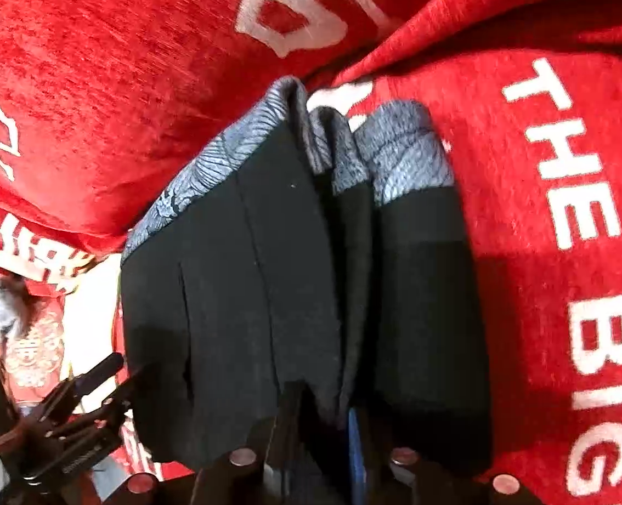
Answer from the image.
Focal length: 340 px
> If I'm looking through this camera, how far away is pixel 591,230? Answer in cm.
Maybe 10.6cm.
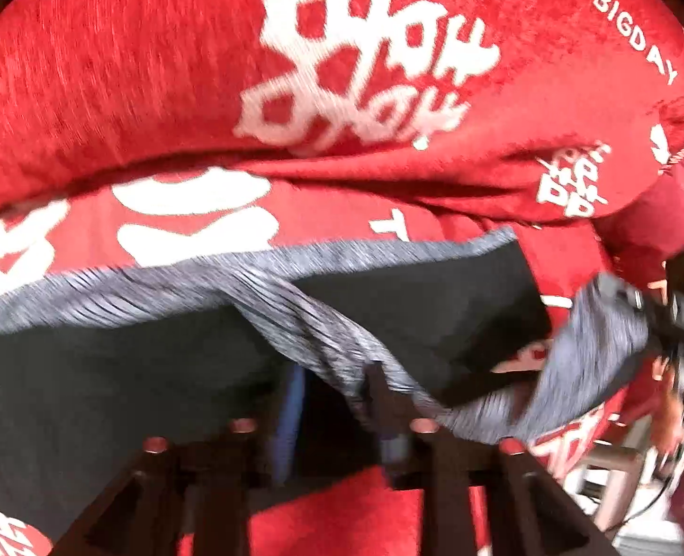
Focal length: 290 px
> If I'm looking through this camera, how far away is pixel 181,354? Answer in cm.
Maybe 17.0cm.
